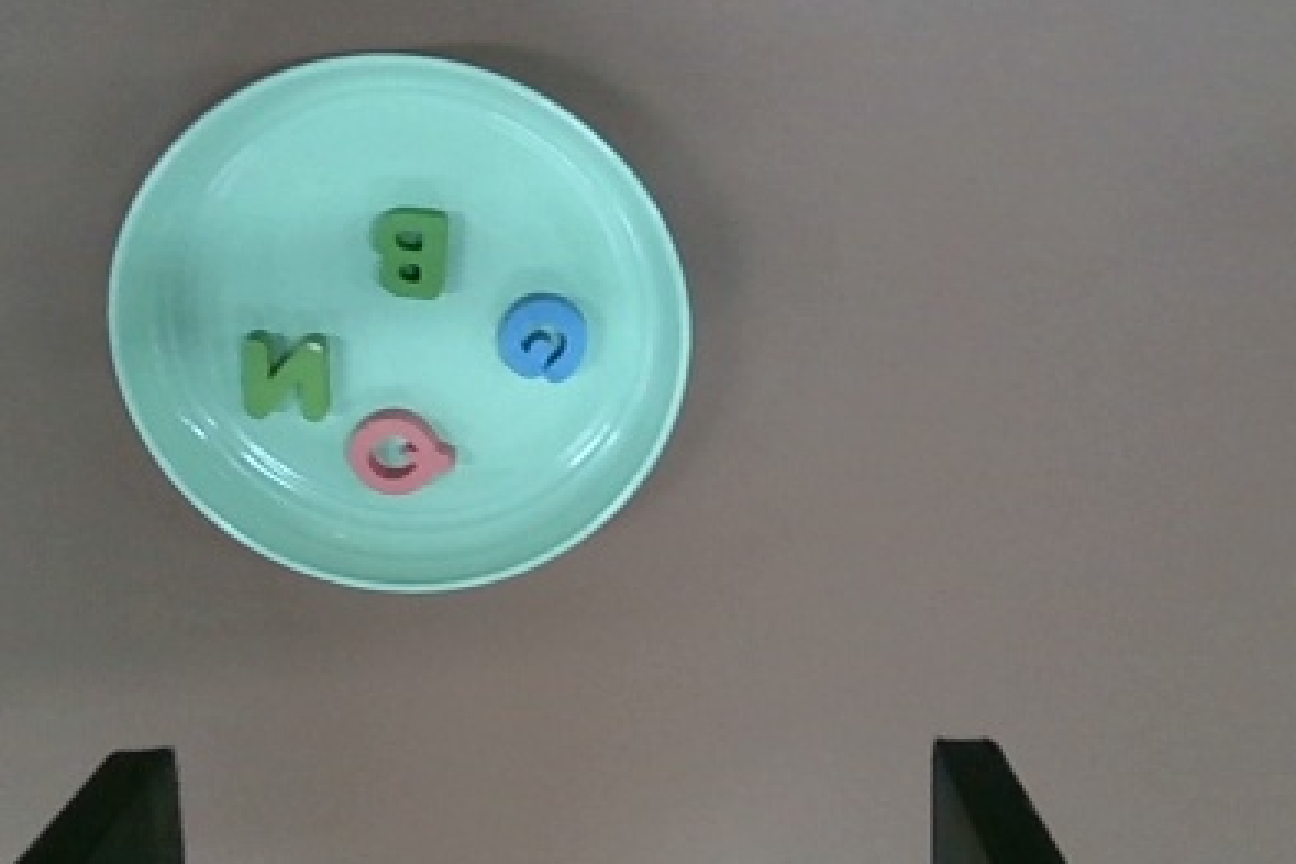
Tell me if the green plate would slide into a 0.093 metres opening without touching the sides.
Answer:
no
